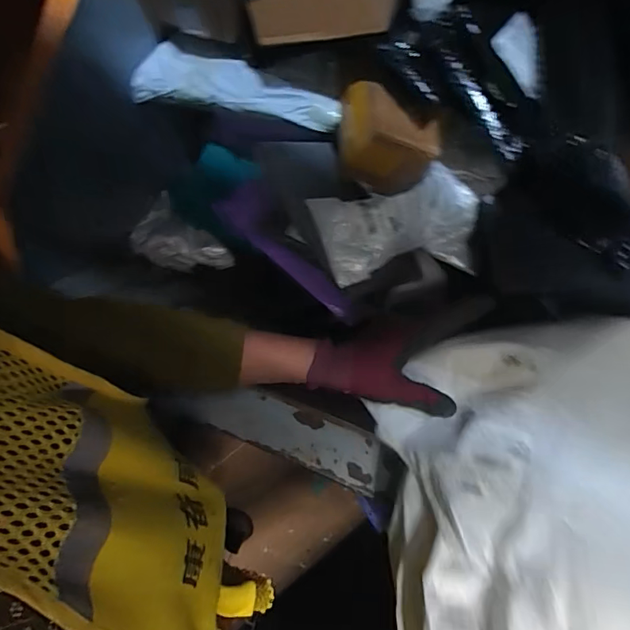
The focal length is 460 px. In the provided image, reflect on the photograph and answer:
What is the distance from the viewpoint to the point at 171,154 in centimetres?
80.5

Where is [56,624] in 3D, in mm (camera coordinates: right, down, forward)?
(-124, 148, 221)

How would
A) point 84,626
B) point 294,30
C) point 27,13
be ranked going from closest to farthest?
point 84,626
point 294,30
point 27,13

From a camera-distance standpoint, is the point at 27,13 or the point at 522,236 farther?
the point at 27,13

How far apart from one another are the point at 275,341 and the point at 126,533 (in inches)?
8.84

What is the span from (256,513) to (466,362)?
1036 mm

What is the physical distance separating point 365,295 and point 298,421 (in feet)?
0.567

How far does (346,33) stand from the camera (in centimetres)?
49.1

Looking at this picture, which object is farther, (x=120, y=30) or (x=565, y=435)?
(x=120, y=30)

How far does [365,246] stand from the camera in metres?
0.526

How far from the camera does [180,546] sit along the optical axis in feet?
0.992

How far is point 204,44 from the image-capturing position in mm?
627

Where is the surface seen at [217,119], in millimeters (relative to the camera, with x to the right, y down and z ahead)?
(-155, -311, 732)

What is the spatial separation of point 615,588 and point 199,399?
45.1 centimetres

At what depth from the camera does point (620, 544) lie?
0.415 meters

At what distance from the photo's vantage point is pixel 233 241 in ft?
2.426

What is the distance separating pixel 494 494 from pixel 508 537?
43mm

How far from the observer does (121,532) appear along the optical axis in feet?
0.867

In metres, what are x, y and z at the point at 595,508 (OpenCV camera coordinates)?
(0.252, 0.174, 0.415)

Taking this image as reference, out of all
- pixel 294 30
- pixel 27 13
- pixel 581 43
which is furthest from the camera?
pixel 27 13

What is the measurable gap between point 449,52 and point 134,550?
543mm

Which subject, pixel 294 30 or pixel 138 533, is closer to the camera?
pixel 138 533

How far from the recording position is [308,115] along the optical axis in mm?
616
